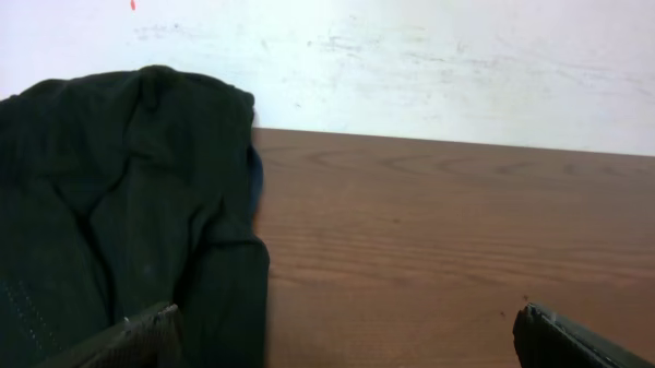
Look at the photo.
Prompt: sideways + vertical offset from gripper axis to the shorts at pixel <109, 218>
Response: 189 mm left, 64 mm down.

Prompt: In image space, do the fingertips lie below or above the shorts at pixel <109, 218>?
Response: Below.

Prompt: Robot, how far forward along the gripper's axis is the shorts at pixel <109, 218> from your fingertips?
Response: 168 mm.

